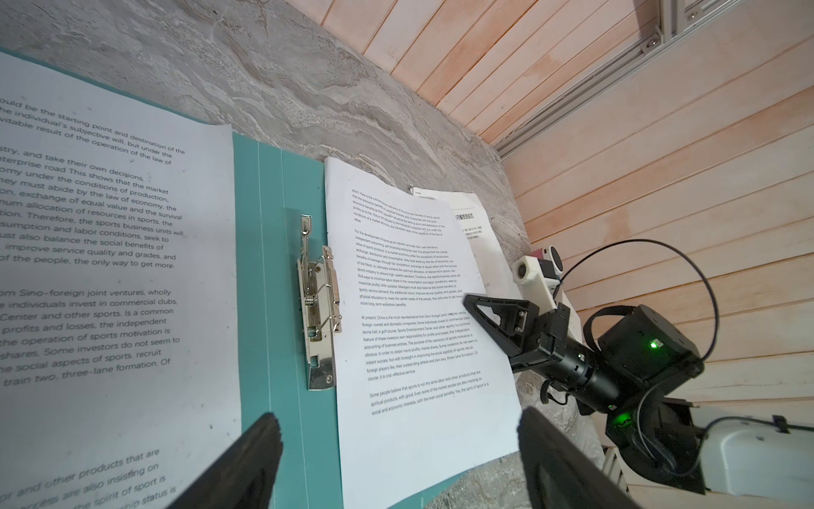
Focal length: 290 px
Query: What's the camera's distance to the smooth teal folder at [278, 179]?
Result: 25.8 cm
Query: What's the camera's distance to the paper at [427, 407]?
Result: 28.6 cm
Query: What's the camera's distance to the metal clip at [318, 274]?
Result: 23.8 cm
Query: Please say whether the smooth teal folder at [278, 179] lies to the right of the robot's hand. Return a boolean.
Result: False
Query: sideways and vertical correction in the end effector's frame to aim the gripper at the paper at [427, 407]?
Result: 3.1 cm right / 16.3 cm down
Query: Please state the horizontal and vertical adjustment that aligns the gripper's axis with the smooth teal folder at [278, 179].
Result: 10.6 cm left / 3.5 cm up
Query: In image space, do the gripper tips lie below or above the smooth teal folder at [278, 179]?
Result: Below
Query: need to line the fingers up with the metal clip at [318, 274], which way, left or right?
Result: Left
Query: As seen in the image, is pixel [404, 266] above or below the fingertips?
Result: Above
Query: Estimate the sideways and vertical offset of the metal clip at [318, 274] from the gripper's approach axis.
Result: 6.5 cm left / 2.8 cm down
